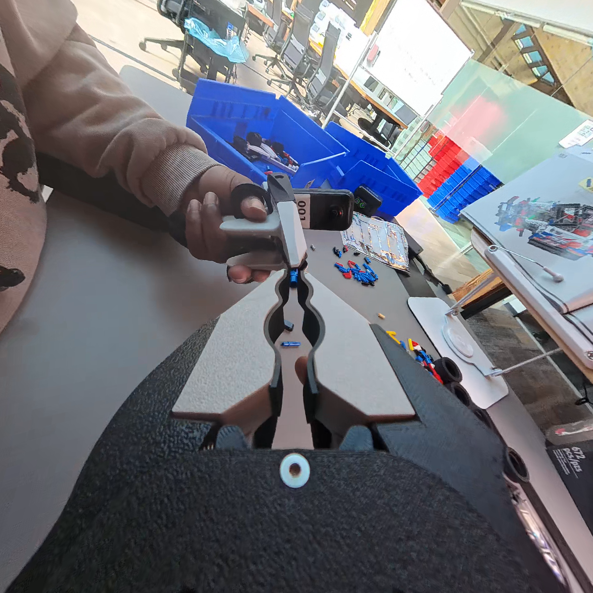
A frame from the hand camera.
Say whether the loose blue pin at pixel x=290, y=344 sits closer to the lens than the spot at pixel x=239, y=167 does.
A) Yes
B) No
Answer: A) Yes
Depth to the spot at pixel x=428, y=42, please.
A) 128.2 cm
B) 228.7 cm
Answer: B) 228.7 cm
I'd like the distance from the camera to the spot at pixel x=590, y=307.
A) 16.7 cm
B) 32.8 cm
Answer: B) 32.8 cm
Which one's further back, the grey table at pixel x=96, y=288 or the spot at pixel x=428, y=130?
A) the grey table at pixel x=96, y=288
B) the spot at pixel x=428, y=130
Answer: B) the spot at pixel x=428, y=130
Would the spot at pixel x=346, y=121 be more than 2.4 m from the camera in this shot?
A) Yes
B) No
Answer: A) Yes
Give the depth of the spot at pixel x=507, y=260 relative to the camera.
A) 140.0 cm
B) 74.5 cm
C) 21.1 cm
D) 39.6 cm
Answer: D) 39.6 cm
